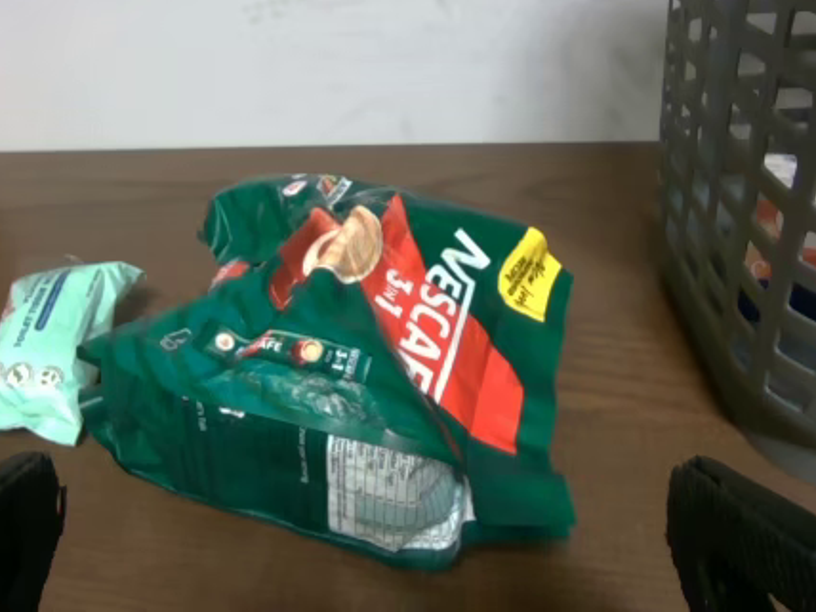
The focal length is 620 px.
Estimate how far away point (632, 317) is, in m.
0.377
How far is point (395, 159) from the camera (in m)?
0.593
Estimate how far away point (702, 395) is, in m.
0.321
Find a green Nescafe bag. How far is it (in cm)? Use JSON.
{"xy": [328, 401], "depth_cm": 23.3}
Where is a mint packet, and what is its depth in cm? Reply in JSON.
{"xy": [20, 393], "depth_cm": 32.6}
